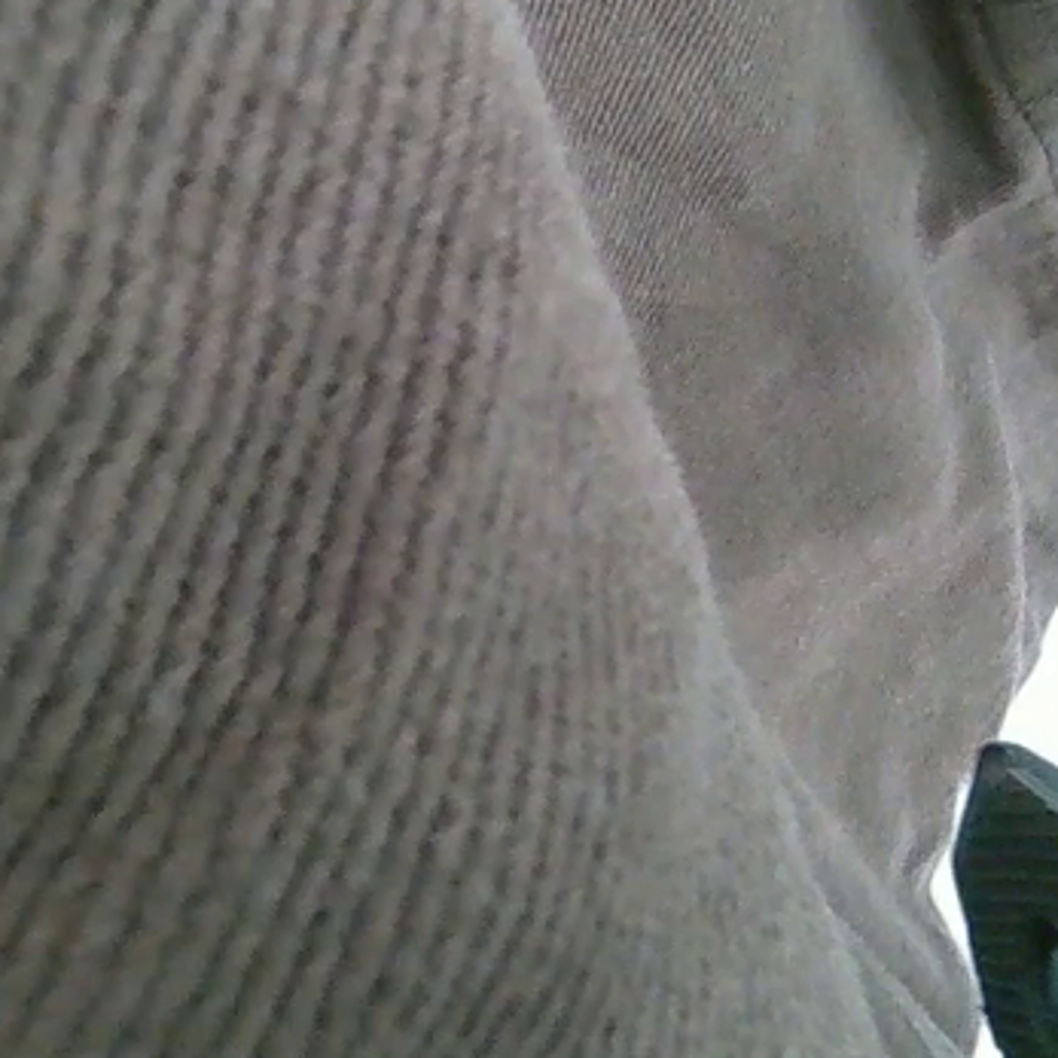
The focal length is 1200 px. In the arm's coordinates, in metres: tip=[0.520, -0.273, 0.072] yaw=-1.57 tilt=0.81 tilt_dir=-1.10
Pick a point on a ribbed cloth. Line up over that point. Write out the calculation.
Ribbed cloth: pixel (56, 425)
Where the gripper would land: (123, 661)
Offset right in the image ≈ -0.034 m
Offset up in the image ≈ 0.036 m
Image right, in the arm's axes = (cos(yaw), sin(yaw)) = (cos(-1.57), sin(-1.57)) = (0.001, -1.000)
Image up, in the arm's axes = (-sin(yaw), cos(yaw)) = (1.000, 0.001)
Move = offset right · image right + offset up · image up = -0.034 · (0.001, -1.000) + 0.036 · (1.000, 0.001) = (0.036, 0.034) m
Target = tip + move = (0.520, -0.273) + (0.036, 0.034) = (0.556, -0.239) m
Distance to move = √(0.036² + 0.034²) = 0.050 m
Lined up before moving (within 0.02 m)? 0.050 ≥ 0.02, so no
